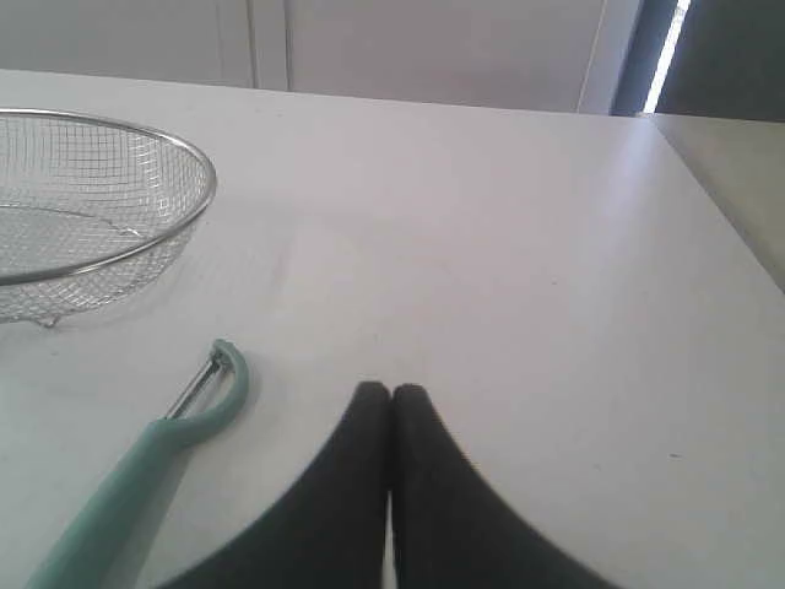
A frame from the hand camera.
For the peeler, what's the left/right correction for the gripper? 0.117 m to the left
Please estimate how far the peeler lies ahead of the gripper tips along its pointing axis. 0.086 m
Report the peeler's offset above or below the gripper's aim line in the gripper's own frame. 0.115 m down
